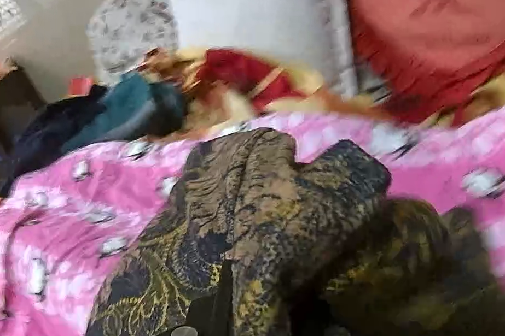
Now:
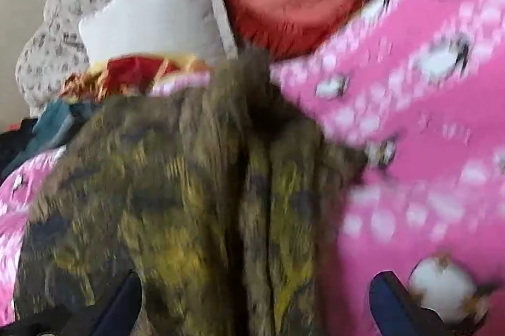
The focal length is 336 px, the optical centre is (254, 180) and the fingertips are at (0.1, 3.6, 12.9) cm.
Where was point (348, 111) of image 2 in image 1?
[504, 227]
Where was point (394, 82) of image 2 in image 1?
out of view
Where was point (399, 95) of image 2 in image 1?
out of view
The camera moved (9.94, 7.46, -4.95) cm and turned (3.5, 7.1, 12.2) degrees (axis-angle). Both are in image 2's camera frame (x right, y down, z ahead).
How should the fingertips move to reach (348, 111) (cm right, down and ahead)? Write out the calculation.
Match in image 1: (504, 227)
Lens distortion: too large to triangulate
Depth by eye ≈ 29.6 cm
Right of the camera ≈ 8.6 cm
Down from the camera ≈ -6.4 cm
From the fingertips = (right, down, depth) - fingertips = (8.6, -6.4, 29.6) - (0.1, 3.6, 12.9) = (8.5, -10.0, 16.7) cm
Between the fingers? no
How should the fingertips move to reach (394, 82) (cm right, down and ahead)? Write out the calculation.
Match in image 1: out of view, so can't triangulate
Depth by eye ≈ 26.9 cm
Right of the camera ≈ 12.4 cm
Down from the camera ≈ -8.7 cm
From the fingertips = (right, down, depth) - fingertips = (12.4, -8.7, 26.9) - (0.1, 3.6, 12.9) = (12.3, -12.3, 14.0) cm
Between the fingers? no
